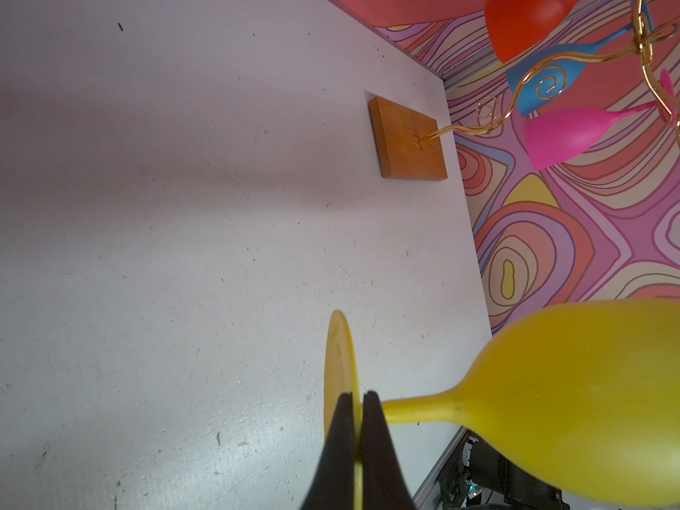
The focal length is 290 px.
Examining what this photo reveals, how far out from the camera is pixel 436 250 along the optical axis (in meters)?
0.562

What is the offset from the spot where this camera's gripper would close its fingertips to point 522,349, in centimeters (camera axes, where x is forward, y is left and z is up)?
(0.6, -6.3, 1.8)

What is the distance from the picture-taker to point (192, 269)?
0.251 meters

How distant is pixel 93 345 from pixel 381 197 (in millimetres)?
374

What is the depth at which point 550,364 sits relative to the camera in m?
0.094

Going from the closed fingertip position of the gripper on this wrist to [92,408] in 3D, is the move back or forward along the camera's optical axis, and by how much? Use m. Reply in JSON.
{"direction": "forward", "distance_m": 0.103}

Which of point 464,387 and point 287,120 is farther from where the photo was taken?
point 287,120

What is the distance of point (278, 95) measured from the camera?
341 mm

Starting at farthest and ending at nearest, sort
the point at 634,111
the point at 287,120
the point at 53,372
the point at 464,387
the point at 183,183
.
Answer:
the point at 634,111 → the point at 287,120 → the point at 183,183 → the point at 53,372 → the point at 464,387

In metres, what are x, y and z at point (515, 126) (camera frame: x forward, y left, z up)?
(0.670, -0.428, 0.291)

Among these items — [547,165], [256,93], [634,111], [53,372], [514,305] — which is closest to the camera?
[53,372]

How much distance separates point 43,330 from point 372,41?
0.569 metres

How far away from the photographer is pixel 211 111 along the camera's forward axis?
28.2cm

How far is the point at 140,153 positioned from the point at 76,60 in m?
0.069

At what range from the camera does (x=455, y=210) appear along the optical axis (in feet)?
2.131

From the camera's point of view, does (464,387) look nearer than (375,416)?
No

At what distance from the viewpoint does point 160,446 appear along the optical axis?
220 millimetres

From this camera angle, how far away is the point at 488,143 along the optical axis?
2.349 feet

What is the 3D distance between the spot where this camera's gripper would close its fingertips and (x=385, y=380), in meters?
0.333

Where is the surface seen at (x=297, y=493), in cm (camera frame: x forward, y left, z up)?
(28.9, 4.2, -22.2)

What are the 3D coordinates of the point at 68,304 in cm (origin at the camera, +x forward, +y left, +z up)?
(19.7, 17.9, -3.1)

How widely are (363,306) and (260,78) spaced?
0.291m

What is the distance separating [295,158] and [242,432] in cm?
27.4

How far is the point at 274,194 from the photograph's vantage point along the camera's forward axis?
1.045 feet

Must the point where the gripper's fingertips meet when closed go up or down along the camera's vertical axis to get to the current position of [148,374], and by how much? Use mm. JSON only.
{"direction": "down", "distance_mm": 34}

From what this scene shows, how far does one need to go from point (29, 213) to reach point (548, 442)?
0.969 ft

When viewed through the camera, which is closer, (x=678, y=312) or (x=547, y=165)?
(x=678, y=312)
